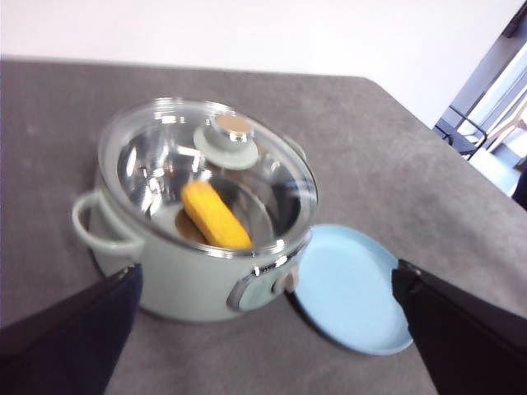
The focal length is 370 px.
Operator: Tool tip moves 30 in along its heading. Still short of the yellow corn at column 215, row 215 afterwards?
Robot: no
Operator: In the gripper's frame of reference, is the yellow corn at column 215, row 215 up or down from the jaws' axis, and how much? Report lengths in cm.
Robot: Move 10.2 cm down.
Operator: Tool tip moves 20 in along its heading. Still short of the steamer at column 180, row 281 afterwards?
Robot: no
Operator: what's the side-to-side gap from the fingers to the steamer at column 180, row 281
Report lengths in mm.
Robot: 83 mm left, roughly.
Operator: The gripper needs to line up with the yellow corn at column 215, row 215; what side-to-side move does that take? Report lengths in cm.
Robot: About 6.4 cm left.
